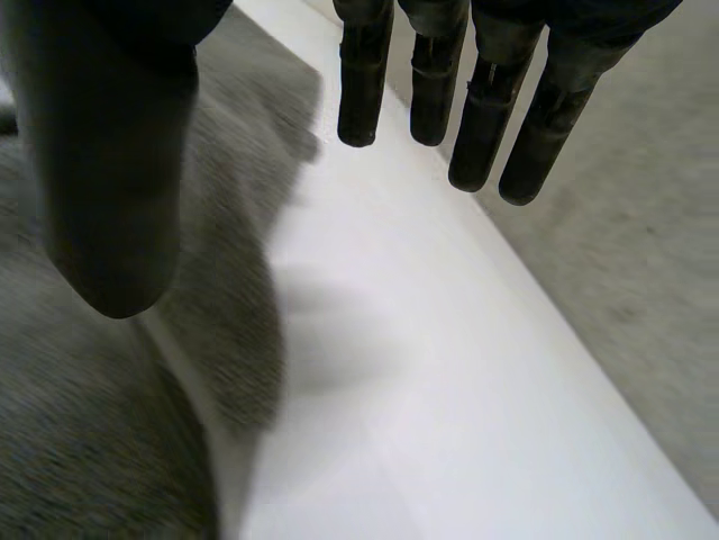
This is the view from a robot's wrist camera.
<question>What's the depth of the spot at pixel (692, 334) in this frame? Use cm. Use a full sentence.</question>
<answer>The distance from the camera to the spot at pixel (692, 334) comes out to 57.3cm.</answer>
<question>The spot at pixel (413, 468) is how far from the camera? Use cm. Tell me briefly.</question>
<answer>The spot at pixel (413, 468) is at a depth of 26.7cm.</answer>
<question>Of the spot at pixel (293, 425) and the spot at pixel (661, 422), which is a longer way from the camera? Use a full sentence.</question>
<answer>As for the spot at pixel (293, 425) and the spot at pixel (661, 422), the farther away is the spot at pixel (661, 422).</answer>
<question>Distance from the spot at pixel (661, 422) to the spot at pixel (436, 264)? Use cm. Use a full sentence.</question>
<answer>The distance of the spot at pixel (436, 264) from the spot at pixel (661, 422) is about 41.7cm.</answer>
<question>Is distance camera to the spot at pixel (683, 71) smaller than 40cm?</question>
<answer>Nope.</answer>
